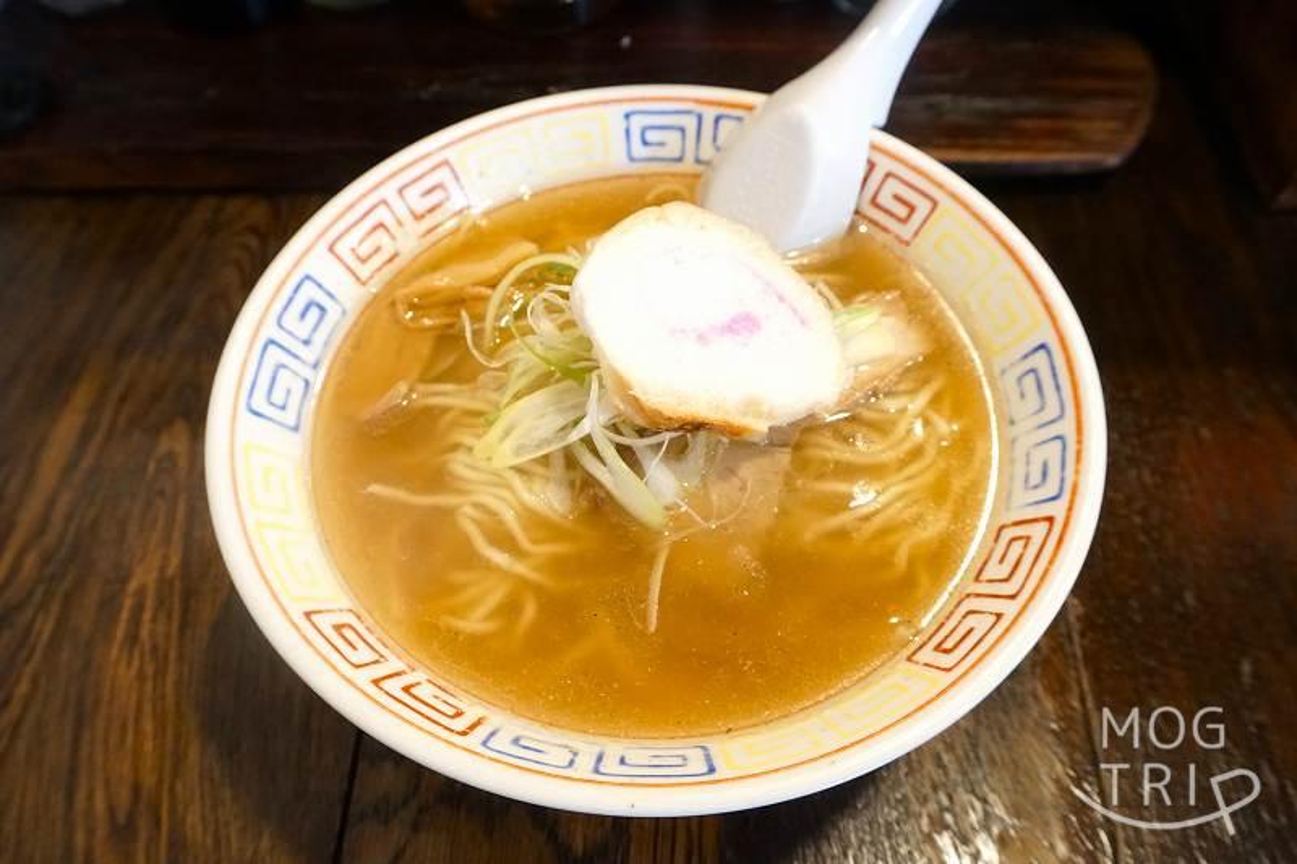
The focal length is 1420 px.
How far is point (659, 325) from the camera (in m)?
0.326
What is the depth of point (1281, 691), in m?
0.351
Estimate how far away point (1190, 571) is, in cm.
36.9
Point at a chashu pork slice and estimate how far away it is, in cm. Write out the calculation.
Location: (706, 326)
Edge pixels: (589, 258), (835, 401)
Span in the image = sqrt((835 - 589)^2 + (401 - 258)^2) = 285 px
True span ≈ 6.6 cm
Depth = focal length * true span / span in the image = 1420 * 6.6 / 285 = 32.9 cm
